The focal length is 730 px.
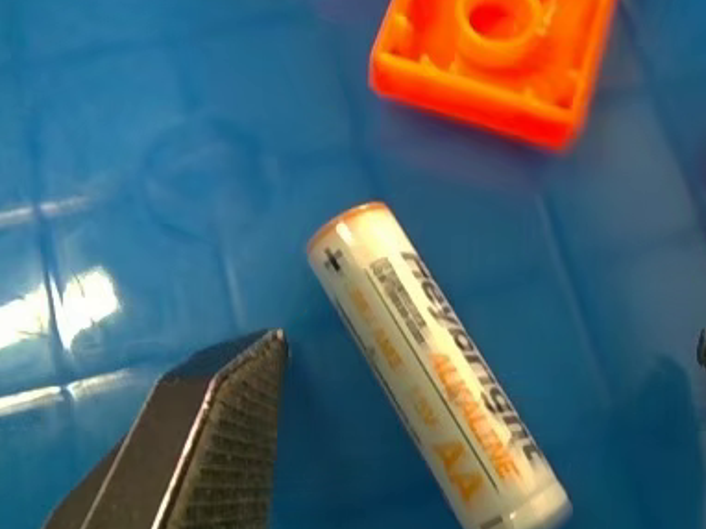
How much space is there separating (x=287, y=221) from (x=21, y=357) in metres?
0.045

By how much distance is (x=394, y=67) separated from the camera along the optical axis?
0.367 feet

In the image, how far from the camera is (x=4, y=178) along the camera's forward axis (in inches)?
4.71

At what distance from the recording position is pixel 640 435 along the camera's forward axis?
105 mm

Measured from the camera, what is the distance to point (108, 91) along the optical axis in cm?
12.5

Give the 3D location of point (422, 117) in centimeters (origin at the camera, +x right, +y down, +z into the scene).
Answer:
(1.1, -2.4, 12.0)

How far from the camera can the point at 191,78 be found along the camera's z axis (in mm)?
125

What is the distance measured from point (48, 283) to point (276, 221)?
0.036 m

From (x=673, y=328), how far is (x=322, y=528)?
6.1 centimetres

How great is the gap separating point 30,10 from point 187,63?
2.9cm

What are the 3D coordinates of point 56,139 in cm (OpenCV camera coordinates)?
(-4.8, -2.0, 12.2)

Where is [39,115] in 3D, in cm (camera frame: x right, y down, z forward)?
(-5.1, -2.4, 12.3)

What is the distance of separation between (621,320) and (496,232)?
2.4 cm

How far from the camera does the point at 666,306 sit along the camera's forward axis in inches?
4.36

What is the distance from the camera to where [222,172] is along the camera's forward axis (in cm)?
12.0

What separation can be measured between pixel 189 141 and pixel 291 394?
0.045 metres

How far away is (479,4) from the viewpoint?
11.4cm

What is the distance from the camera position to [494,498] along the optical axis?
9.3 cm
